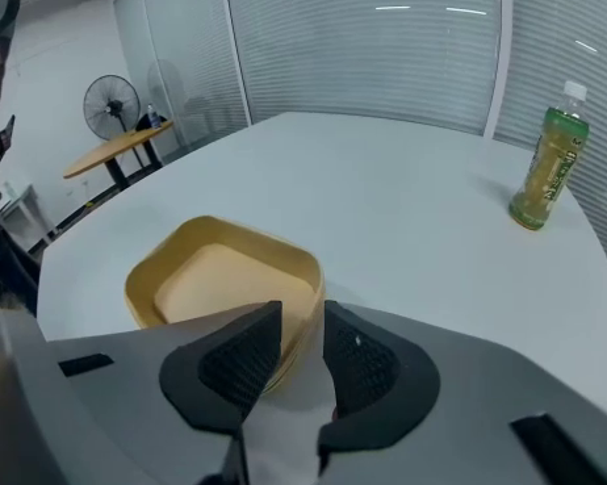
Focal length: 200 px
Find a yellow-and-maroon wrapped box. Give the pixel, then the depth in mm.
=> can't see any yellow-and-maroon wrapped box
